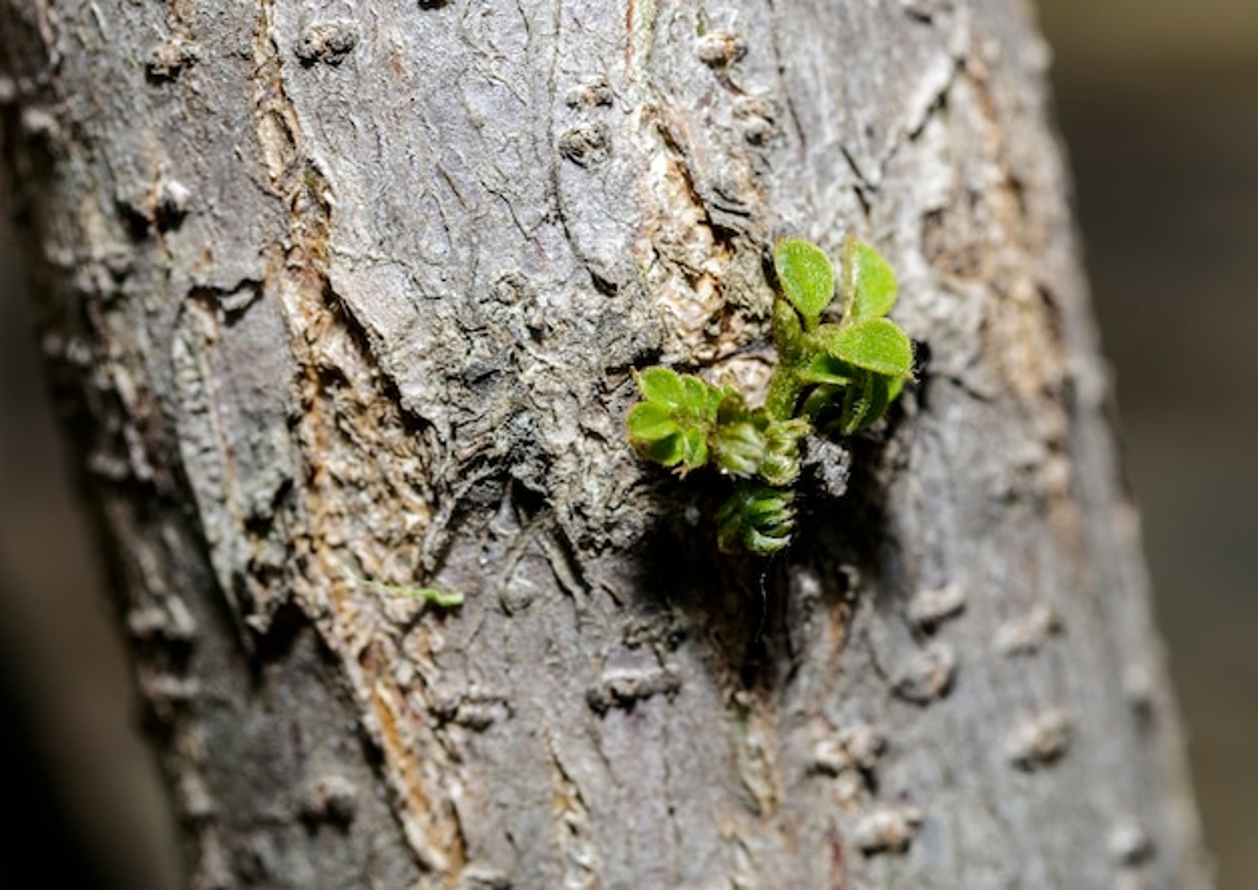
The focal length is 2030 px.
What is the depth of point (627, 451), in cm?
15.6
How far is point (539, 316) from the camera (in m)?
0.154
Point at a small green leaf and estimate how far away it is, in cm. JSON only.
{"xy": [867, 282], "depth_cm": 15.7}
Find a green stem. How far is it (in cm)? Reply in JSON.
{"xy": [786, 362], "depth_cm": 15.4}
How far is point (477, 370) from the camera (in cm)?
15.5
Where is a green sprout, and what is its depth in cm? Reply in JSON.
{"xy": [794, 396], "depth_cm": 15.4}
